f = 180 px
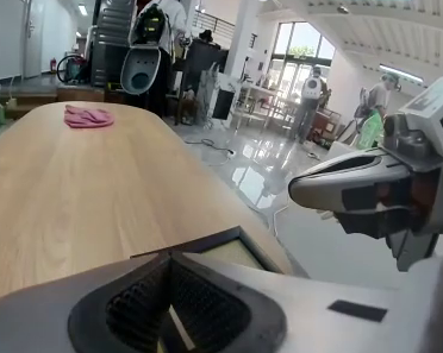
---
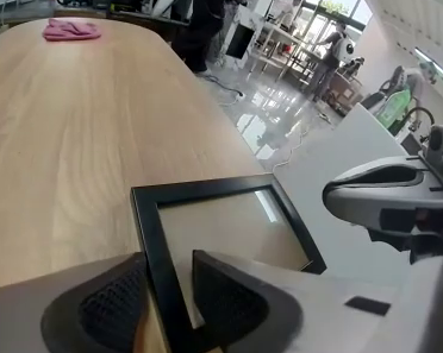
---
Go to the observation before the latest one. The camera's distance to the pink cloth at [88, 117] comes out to 40 centimeters.
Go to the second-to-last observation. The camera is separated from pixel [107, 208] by 20 centimeters.
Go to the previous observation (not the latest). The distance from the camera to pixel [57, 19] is 226 centimeters.
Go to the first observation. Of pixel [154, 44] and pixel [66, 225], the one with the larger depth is pixel [154, 44].
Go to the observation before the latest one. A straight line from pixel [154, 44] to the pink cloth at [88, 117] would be 128 centimeters long.
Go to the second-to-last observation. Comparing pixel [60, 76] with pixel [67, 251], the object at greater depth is pixel [60, 76].
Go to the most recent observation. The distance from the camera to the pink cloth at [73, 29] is 24 centimeters.
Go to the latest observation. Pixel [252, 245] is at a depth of 14 centimeters.
